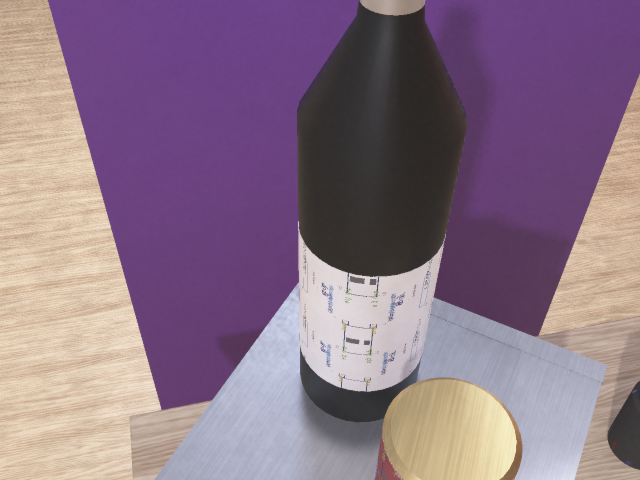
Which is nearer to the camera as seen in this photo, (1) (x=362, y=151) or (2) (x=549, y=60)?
(1) (x=362, y=151)

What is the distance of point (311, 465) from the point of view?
1.556 feet

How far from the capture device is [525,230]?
1211 mm

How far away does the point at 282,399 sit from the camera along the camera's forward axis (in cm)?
51.0

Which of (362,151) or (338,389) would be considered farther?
(338,389)

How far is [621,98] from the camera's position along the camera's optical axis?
104.5 cm

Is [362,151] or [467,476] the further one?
[467,476]

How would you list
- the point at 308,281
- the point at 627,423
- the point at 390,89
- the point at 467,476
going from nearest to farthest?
the point at 390,89, the point at 467,476, the point at 308,281, the point at 627,423

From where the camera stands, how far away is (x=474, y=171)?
1.080 metres

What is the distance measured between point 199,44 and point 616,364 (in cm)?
62.4

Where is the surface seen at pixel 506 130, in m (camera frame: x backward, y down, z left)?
(-1.036, -0.162, -0.275)

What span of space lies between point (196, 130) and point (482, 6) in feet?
1.293

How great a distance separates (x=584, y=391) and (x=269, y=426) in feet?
0.764

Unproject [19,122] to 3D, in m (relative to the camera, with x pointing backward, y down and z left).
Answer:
(-2.378, -0.398, 1.019)

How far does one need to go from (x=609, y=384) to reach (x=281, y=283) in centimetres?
53.4

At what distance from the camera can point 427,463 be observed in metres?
0.358

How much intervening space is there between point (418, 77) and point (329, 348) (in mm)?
194

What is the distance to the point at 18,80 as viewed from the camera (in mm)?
2558

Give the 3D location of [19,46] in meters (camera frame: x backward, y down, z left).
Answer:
(-2.725, -0.752, 1.167)

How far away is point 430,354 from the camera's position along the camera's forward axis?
1.771 ft

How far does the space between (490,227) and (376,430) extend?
0.749m

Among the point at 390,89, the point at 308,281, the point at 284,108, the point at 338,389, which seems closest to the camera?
the point at 390,89

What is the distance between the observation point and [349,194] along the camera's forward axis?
1.145 ft
